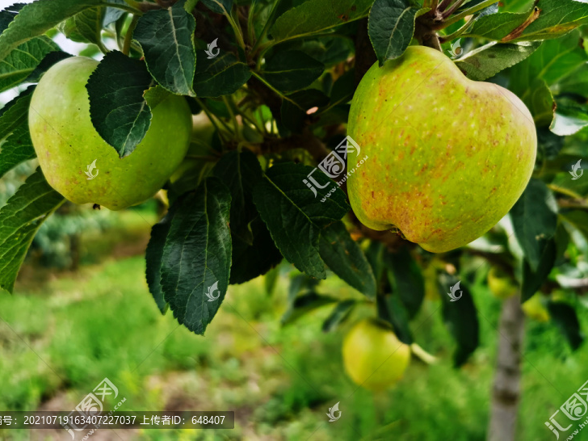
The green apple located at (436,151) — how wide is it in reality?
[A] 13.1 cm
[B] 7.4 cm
B
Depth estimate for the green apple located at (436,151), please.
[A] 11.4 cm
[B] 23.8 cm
B
